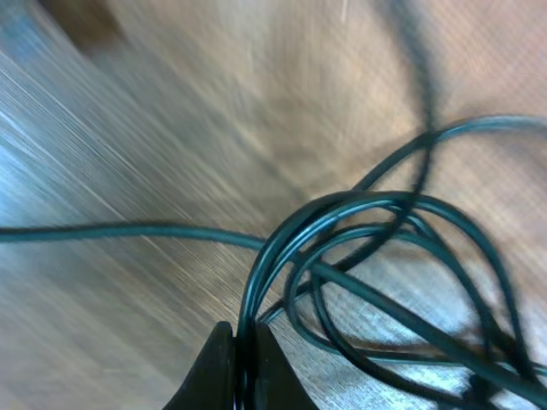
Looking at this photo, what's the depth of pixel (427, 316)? About 0.129m
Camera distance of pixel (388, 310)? About 0.124m
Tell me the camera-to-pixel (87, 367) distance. About 0.122m
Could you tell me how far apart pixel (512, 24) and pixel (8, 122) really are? About 0.161m
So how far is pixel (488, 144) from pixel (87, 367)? About 0.153m
